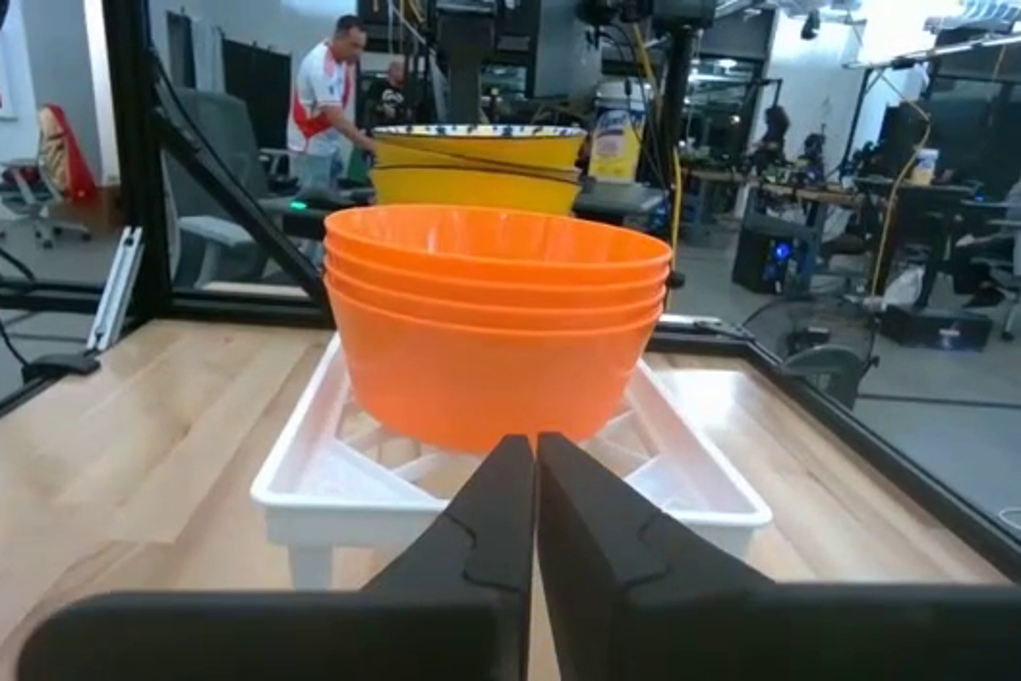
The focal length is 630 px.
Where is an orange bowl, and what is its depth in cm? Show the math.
Location: (463, 385)
Endpoints: (347, 359), (624, 385)
Apparent size = sqrt((624 - 347)^2 + (385 - 359)^2) = 278 px
True size: about 9.0 cm
Distance from the camera = focal length * true size / apparent size = 630 * 9.0 / 278 = 20.4 cm
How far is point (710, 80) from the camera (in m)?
5.580
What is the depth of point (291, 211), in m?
1.249
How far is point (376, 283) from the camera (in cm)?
18.1
